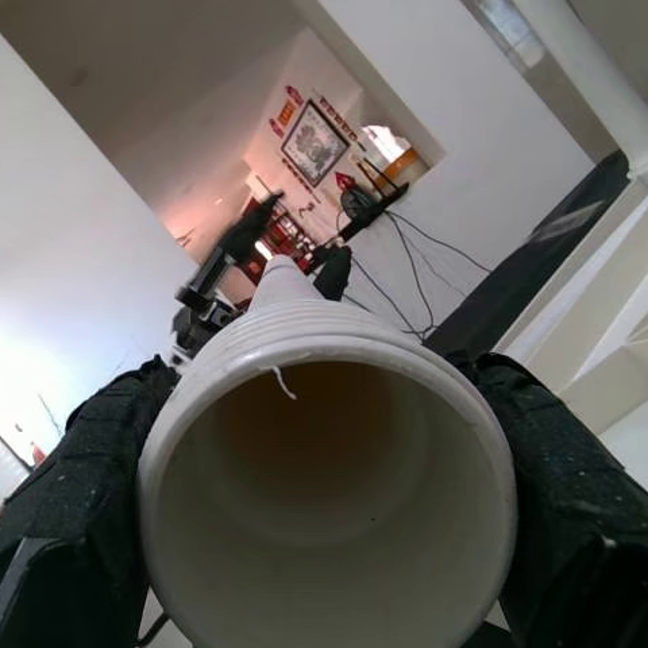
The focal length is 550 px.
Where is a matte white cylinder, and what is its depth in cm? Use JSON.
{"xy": [339, 516], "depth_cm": 9.9}
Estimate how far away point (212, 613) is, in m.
0.07
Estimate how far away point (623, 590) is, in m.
0.06
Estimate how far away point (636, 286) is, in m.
0.40
